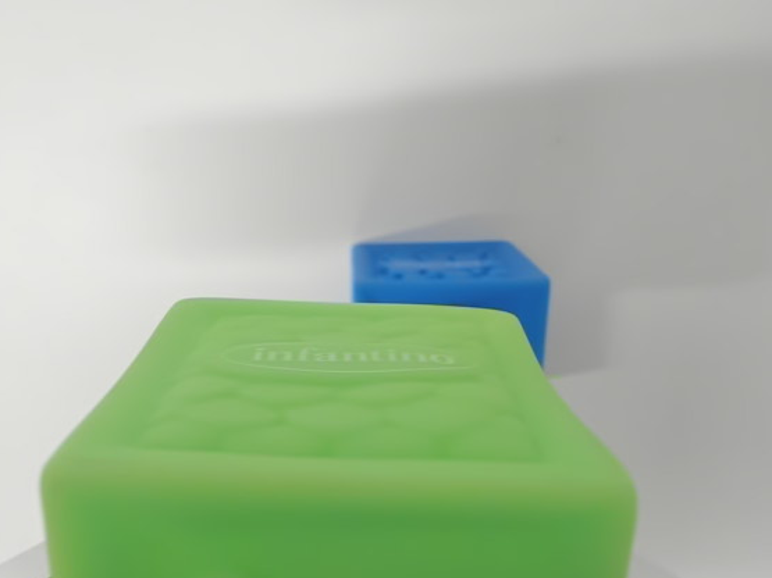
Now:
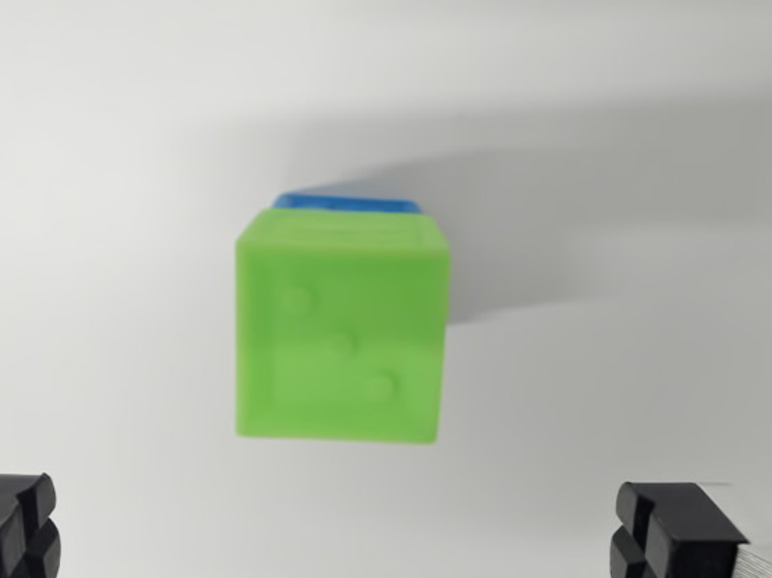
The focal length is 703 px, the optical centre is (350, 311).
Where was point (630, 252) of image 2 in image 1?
[762, 280]
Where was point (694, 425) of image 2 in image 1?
out of view
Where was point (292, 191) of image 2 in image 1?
[366, 240]
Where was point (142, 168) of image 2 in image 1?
[194, 228]
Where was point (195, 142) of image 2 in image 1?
[253, 194]
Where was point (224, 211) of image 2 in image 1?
[290, 269]
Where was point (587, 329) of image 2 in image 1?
[714, 372]
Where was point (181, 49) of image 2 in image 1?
[231, 91]
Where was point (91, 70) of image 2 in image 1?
[130, 122]
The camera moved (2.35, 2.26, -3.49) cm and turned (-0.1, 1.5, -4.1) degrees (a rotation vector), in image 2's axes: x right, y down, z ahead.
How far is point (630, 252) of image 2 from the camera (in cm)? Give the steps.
In image 1: (762, 280)
Lens distortion: small
Corrected for the turn = (762, 280) rotated by (0.1, -1.5, 4.1) degrees = (739, 308)
Shift in x = 739 - 630 = 109 px
Pixels from centre = 739 - 350 = 389 px
Depth = (focal length * move right - pixels from centre * move ahead) / shift = (703 * 2.35 - 389 * (-3.49)) / 109 = (1652.05 - (-1357.61)) / 109 = 3009.66 / 109 = 27.6 cm
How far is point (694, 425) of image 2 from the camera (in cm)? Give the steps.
In image 1: out of view, so can't triangulate
Estimated depth ≈ 30.1 cm
